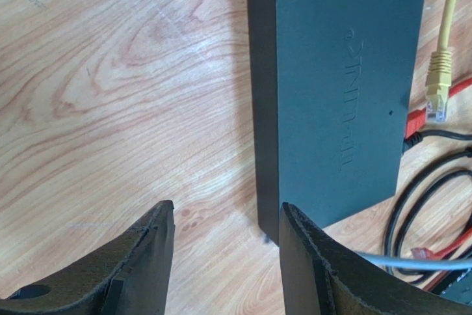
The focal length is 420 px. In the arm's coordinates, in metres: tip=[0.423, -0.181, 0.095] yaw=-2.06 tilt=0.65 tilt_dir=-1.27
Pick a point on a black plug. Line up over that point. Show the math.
Black plug: pixel (416, 139)
Where the gripper would land: (151, 137)
Gap right in the picture ≈ 0.192 m
Gap up in the picture ≈ -0.033 m
Picture right, in the arm's axes = (cos(yaw), sin(yaw)) = (cos(-2.06), sin(-2.06)) = (-0.470, -0.883)
Picture up, in the arm's axes = (-sin(yaw), cos(yaw)) = (0.883, -0.470)
Move = gap right × picture right + gap up × picture up = 0.192 × (-0.470, -0.883) + (-0.033) × (0.883, -0.470) = (-0.119, -0.154) m
New position = tip + move = (0.423, -0.181) + (-0.119, -0.154) = (0.304, -0.335) m
Length of the move = √((-0.119)² + (-0.154)²) = 0.195 m
Lined up before the move (within 0.02 m)? 0.195 ≥ 0.02, so no
